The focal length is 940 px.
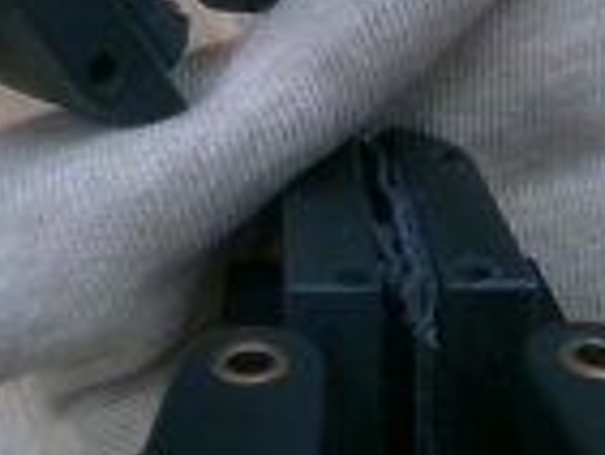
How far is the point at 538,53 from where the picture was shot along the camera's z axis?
3.39 inches

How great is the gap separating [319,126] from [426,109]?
0.014 meters

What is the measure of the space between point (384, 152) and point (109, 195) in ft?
0.083

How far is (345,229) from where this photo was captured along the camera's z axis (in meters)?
0.073

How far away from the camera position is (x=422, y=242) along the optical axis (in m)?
0.070

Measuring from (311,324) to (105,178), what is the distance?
0.023 meters

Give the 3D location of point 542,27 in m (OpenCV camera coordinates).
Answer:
(0.022, -0.019, 0.086)

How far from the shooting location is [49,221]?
0.257 feet

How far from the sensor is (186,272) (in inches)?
3.30

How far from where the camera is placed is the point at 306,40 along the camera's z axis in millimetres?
78

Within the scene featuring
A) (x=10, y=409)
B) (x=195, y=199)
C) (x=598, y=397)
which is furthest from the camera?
(x=10, y=409)

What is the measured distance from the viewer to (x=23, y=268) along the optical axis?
0.081 m

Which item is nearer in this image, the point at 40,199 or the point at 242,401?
the point at 242,401

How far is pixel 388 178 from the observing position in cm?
8.2

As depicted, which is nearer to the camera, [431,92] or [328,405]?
[328,405]

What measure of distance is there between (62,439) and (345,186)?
0.056m

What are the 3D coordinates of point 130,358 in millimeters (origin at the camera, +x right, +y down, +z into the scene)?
(-17, 12, 91)

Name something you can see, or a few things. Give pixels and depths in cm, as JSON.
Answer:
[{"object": "beige sock", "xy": [456, 36], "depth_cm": 8.2}]
